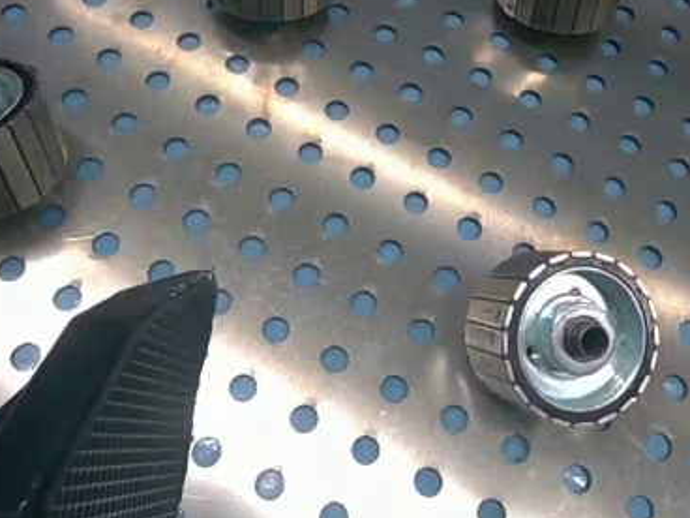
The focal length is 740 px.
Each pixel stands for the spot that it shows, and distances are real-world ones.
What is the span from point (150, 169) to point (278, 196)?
0.112 ft

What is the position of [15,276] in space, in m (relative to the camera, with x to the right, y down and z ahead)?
(-0.079, 0.004, 0.183)

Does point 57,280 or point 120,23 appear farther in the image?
point 120,23

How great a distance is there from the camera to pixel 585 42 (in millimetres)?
230

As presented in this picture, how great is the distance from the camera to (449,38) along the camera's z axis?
22.6cm

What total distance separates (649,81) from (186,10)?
14.5cm

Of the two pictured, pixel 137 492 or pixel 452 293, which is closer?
pixel 137 492

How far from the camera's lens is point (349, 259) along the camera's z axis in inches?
7.59

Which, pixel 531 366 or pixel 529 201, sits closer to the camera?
pixel 531 366

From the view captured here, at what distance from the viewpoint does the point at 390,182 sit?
0.20 metres

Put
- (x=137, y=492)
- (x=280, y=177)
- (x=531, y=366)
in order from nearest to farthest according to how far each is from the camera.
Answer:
1. (x=137, y=492)
2. (x=531, y=366)
3. (x=280, y=177)

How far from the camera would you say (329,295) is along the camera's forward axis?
0.618 feet

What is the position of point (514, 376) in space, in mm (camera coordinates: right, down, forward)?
(36, 25, 159)

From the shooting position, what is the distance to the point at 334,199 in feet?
0.65

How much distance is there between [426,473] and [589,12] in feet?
0.46

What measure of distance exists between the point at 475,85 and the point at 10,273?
13.7 cm

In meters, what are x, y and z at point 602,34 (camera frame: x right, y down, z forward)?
(0.084, -0.072, 0.232)

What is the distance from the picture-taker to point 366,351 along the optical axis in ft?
0.60

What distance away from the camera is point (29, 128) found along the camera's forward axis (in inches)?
6.69

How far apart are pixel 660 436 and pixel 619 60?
117mm

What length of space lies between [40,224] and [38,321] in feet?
0.08

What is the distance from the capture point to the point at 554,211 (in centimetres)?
20.5

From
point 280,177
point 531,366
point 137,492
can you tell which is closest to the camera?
point 137,492
